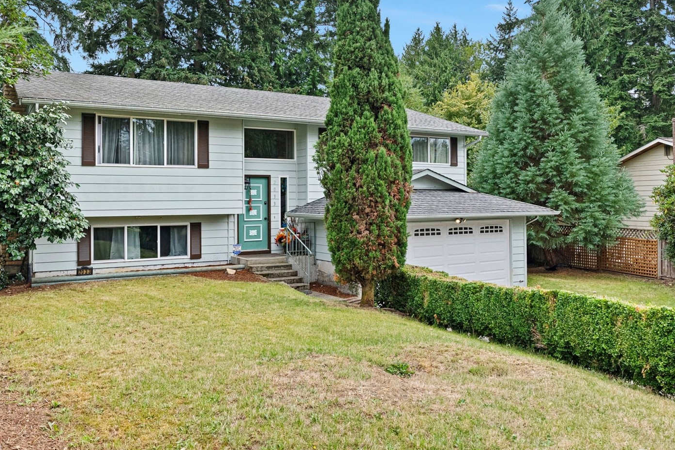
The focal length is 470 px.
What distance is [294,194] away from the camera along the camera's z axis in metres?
14.6

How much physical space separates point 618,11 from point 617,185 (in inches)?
613

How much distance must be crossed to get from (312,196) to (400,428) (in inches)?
421

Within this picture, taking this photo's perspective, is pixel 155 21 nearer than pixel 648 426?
No

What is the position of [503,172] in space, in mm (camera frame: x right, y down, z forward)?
(6398, -2030, 18338)

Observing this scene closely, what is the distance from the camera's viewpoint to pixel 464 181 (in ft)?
56.9

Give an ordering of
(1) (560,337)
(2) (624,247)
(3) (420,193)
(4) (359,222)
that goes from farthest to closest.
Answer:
(2) (624,247) → (3) (420,193) → (4) (359,222) → (1) (560,337)

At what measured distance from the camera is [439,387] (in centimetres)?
497

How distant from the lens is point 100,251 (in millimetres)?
11954

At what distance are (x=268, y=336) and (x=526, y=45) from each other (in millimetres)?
16926

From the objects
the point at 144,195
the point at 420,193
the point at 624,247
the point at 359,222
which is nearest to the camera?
the point at 359,222

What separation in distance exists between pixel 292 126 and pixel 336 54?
4.82 meters

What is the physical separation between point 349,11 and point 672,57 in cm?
2600

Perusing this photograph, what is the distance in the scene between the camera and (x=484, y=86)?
2800 centimetres

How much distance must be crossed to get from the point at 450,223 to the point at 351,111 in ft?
16.8

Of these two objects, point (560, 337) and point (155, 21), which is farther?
point (155, 21)

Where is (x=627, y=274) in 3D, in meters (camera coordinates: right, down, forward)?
(10.25, 1.73, 17.19)

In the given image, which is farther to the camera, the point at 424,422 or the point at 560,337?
the point at 560,337

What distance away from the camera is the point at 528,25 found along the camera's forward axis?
1944cm

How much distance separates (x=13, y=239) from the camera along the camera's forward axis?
9.56 m

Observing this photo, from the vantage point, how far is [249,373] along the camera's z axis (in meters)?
5.07

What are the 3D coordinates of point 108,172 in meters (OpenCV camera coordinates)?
(-5.73, -1.31, 11.46)

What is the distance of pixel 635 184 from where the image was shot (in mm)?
20926
